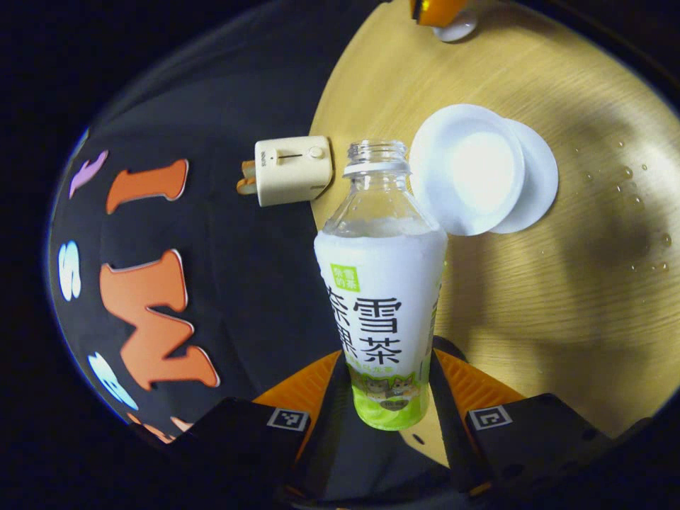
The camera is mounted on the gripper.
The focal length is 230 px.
Distance (the point at column 551, row 243, the point at column 360, row 307) (inches): 5.2
the point at column 420, row 122 observed depth (inches): 7.9
the point at column 570, row 333 depth value (inches): 3.3
depth separation the point at column 360, row 307 to the point at column 211, row 219 (inches): 18.6
